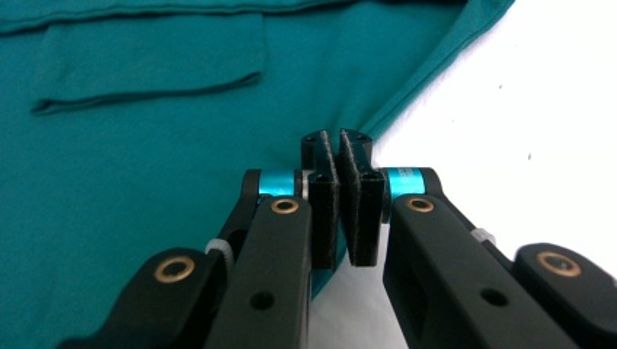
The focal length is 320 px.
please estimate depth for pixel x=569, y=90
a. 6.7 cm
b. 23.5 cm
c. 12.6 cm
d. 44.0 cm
c
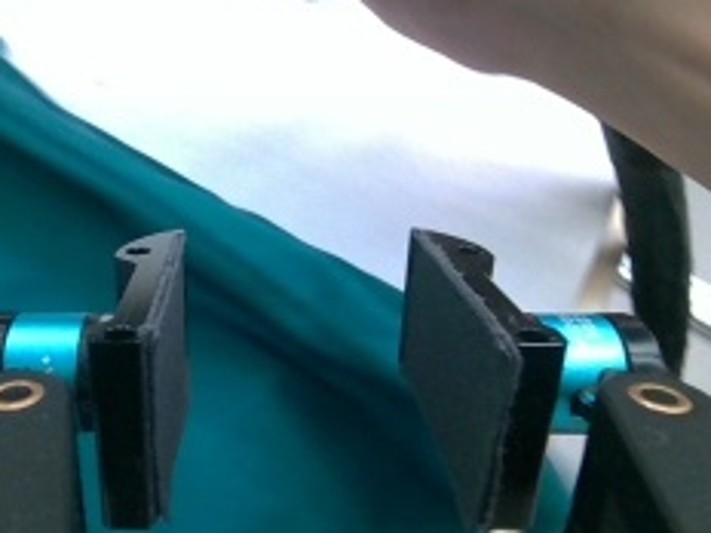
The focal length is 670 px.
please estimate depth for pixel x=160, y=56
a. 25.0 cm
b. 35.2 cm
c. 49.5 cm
a
